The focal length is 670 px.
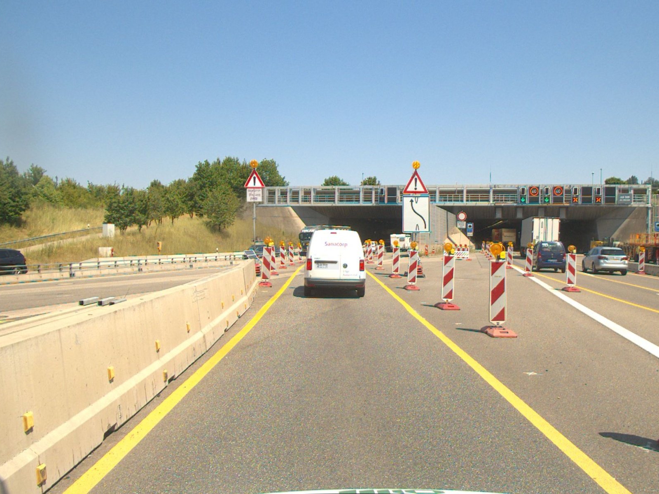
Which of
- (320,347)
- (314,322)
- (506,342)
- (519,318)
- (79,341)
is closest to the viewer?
(79,341)

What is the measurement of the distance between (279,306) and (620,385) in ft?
31.8

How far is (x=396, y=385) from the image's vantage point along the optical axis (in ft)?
24.2

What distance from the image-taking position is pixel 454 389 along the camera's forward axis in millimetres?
7154

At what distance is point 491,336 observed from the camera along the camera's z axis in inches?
448

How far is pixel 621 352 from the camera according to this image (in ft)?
31.8

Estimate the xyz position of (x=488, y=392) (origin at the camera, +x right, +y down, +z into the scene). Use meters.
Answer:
(1.70, 1.49, 7.06)

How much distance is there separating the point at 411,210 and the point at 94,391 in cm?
2552

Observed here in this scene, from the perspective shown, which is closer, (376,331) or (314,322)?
(376,331)

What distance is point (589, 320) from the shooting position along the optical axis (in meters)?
13.8

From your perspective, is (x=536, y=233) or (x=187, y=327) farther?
(x=536, y=233)

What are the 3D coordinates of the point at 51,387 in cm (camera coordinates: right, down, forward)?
(-179, 87, 437)

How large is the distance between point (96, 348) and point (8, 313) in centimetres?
1025

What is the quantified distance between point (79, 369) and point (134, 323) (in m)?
1.46

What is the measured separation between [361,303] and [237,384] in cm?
999

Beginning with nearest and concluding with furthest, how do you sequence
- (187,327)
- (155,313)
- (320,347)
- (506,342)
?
1. (155,313)
2. (187,327)
3. (320,347)
4. (506,342)

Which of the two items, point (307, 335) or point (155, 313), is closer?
point (155, 313)

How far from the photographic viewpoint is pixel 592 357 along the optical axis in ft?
30.3

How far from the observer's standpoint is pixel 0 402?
3780mm

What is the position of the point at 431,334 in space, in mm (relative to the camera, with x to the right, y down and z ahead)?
(1744, 1442, 11365)

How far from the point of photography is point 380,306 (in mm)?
16484

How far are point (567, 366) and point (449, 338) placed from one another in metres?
2.81

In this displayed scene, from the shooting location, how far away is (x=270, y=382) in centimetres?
741
